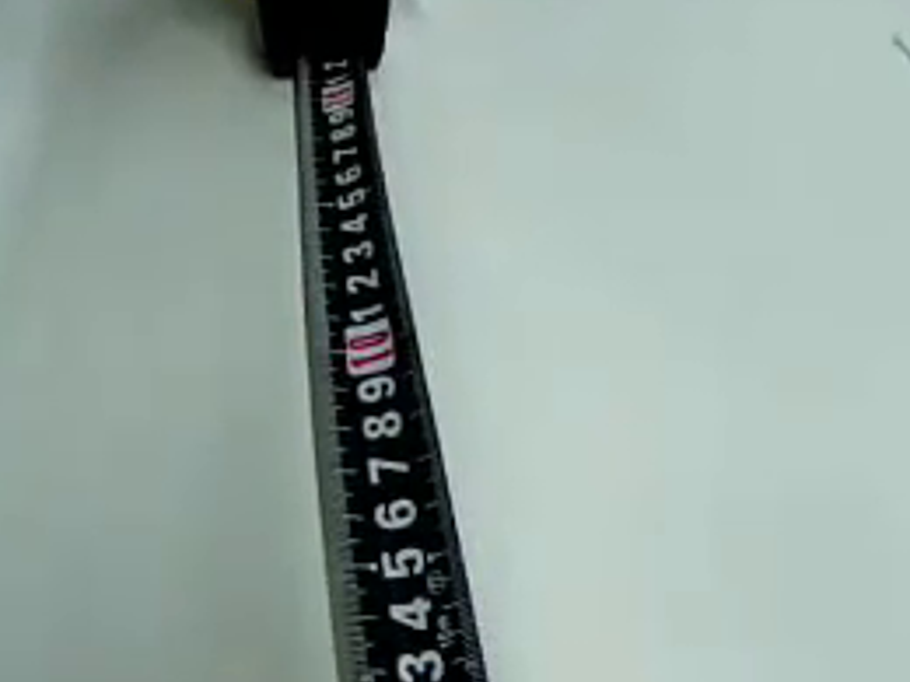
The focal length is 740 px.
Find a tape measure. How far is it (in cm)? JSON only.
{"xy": [407, 631], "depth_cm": 13.0}
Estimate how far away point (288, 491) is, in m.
0.157
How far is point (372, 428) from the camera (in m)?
0.149
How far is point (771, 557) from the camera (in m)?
0.154
